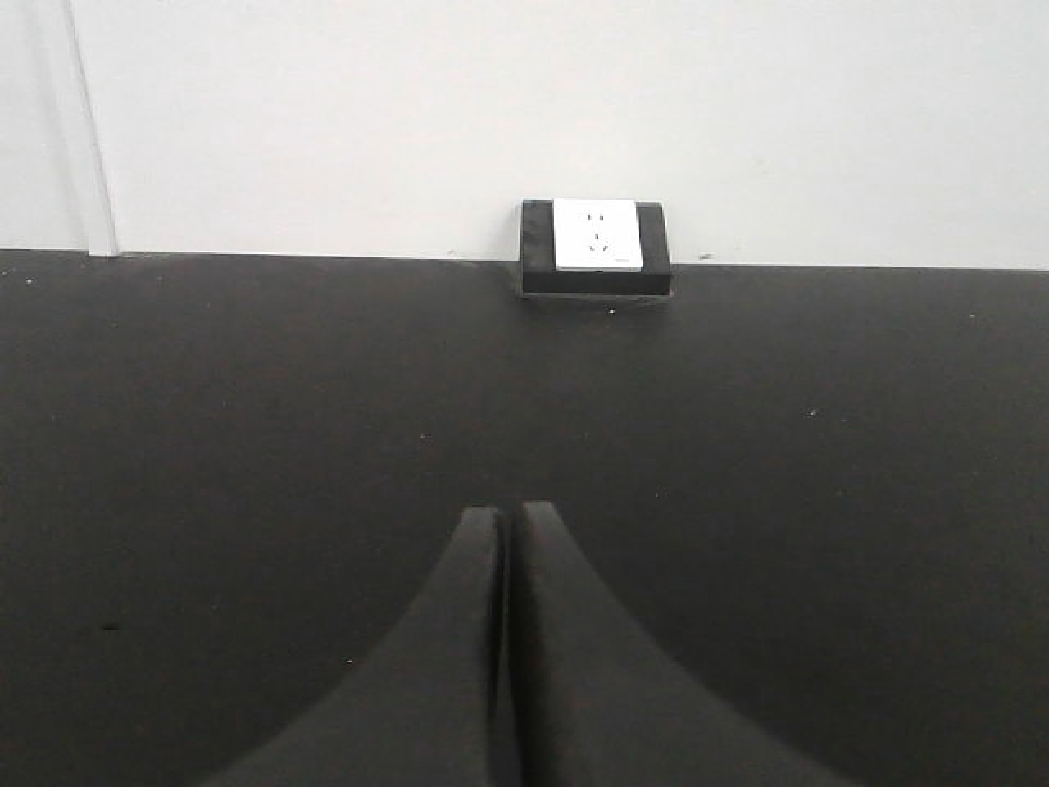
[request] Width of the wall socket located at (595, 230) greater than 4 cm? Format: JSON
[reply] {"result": true}
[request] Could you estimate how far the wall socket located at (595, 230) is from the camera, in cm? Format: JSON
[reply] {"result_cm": 80.2}
